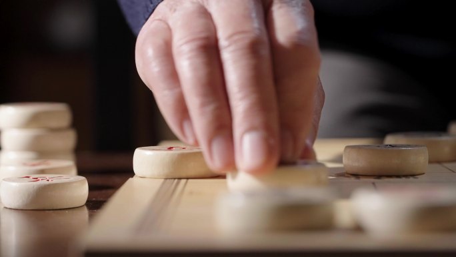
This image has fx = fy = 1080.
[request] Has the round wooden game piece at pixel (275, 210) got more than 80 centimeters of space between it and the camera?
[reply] No.
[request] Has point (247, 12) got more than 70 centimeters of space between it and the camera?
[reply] No.
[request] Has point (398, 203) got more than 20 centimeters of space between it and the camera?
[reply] Yes.
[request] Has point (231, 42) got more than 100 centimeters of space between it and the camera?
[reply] No.
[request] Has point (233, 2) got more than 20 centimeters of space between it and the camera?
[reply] Yes.
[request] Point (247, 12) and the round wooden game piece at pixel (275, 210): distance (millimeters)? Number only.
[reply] 115
